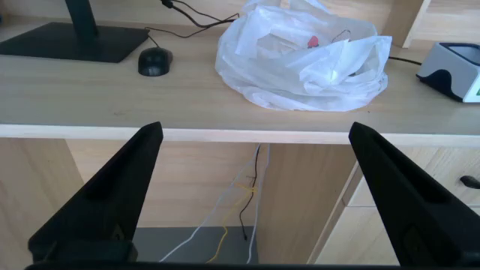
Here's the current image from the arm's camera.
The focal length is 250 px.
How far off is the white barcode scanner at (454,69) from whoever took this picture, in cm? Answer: Roughly 41.2 centimetres.
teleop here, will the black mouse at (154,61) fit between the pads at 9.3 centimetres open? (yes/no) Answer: Yes.
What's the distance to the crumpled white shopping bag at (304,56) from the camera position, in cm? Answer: Roughly 31.5 centimetres.
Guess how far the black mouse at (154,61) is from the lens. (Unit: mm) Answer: Roughly 409 millimetres.
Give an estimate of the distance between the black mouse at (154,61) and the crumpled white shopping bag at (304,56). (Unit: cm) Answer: Roughly 24.3 centimetres.
